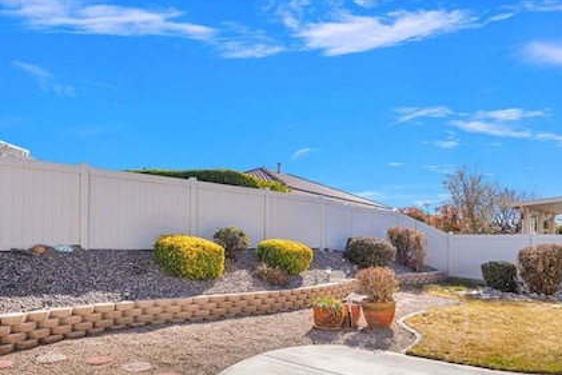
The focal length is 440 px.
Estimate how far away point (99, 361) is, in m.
5.098
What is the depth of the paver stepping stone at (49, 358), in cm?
519.5
